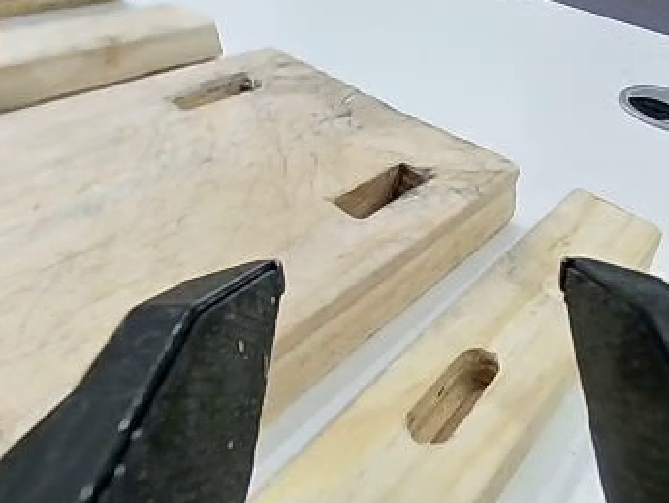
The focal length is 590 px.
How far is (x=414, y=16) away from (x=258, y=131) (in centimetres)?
22.7

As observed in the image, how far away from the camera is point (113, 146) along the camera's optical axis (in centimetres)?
20.6

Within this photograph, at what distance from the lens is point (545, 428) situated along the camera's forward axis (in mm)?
149

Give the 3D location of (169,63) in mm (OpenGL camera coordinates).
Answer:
(-78, 91, -298)

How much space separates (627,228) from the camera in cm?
18.8

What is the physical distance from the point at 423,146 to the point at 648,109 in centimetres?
17.2

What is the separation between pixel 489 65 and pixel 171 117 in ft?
0.654

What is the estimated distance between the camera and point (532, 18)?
1.335ft

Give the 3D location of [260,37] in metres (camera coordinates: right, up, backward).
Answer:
(-0.042, 0.125, -0.352)

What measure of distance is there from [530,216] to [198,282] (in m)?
0.167

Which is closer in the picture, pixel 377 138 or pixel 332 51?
pixel 377 138

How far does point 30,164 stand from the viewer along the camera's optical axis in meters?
0.196

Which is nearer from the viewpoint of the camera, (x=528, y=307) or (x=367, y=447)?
(x=367, y=447)

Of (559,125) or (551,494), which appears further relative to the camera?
(559,125)

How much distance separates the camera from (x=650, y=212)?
9.13 inches

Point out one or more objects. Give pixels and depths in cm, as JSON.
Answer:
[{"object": "slotted leg", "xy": [452, 399], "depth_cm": 14.3}]

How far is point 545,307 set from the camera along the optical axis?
0.518 ft

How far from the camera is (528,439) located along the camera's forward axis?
0.438ft
